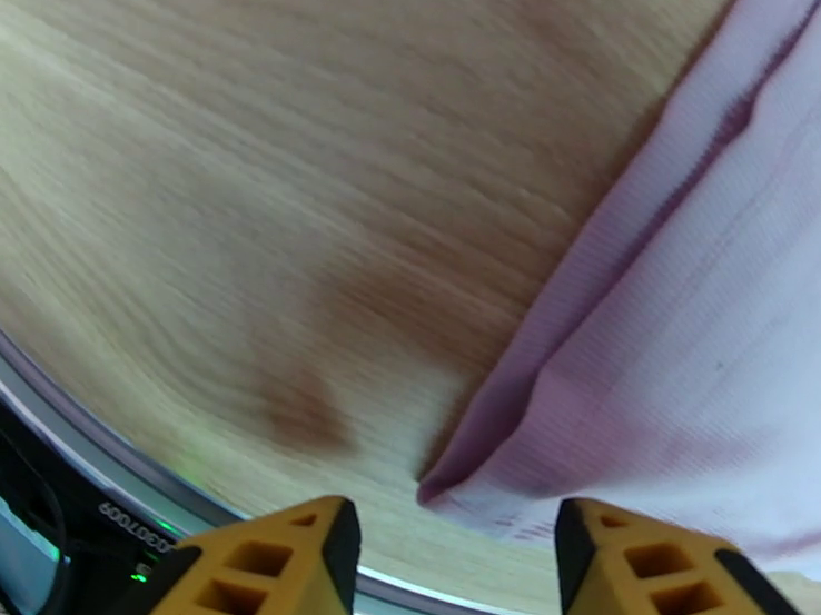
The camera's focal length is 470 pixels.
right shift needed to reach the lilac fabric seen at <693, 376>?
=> Yes.
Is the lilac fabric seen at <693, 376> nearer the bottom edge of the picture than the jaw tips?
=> No.
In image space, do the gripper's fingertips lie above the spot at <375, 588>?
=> Yes.
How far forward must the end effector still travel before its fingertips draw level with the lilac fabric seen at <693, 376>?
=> Around 21mm to go.
